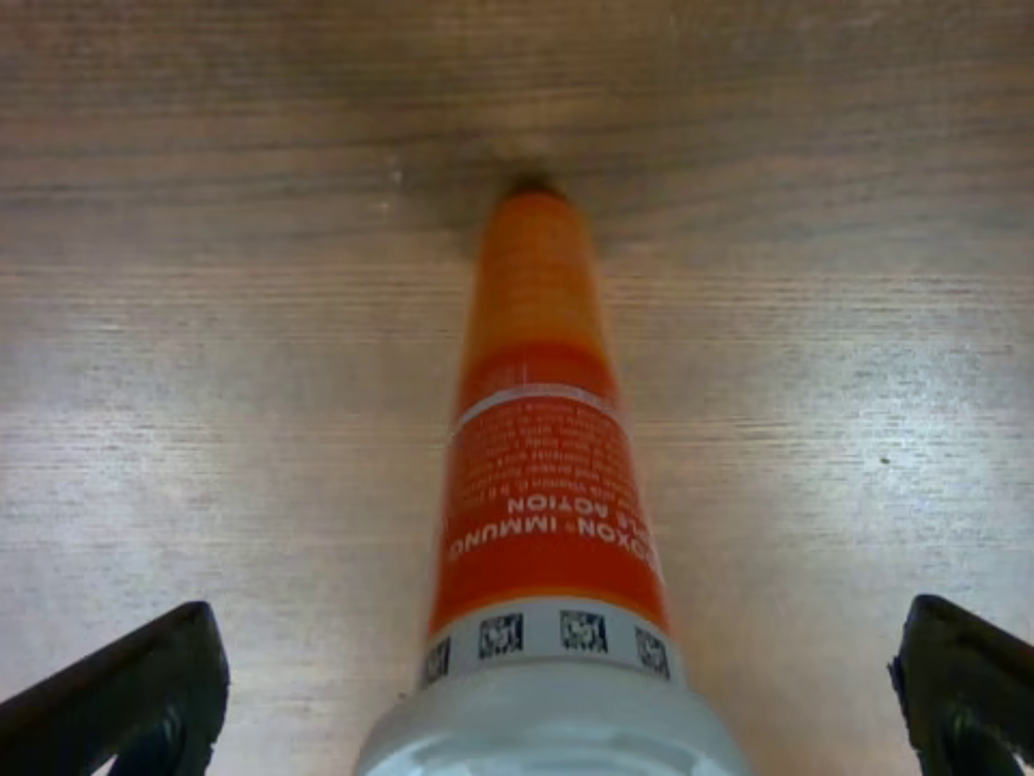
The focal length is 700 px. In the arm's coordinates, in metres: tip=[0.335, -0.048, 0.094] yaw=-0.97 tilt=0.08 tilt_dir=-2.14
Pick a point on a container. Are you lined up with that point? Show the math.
Container: pixel (554, 697)
Spot straight below the gripper: (555, 314)
Error right in the image ≈ -0.002 m
Error up in the image ≈ 0.024 m (measured in the arm's xy plane; from this camera angle, the point appears below the landing spot)
Image right, in the arm's axes = (cos(yaw), sin(yaw)) = (cos(-0.97), sin(-0.97)) = (0.565, -0.825)
Image up, in the arm's axes = (-sin(yaw), cos(yaw)) = (0.825, 0.565)
Move = error right × image right + error up × image up = -0.002 × (0.565, -0.825) + 0.024 × (0.825, 0.565) = (0.019, 0.015) m
Target = tip + move = (0.335, -0.048) + (0.019, 0.015) = (0.354, -0.033) m
Distance to move = √(0.019² + 0.015²) = 0.024 m
Lined up (within 0.02 m)? 0.024 ≥ 0.02, so no
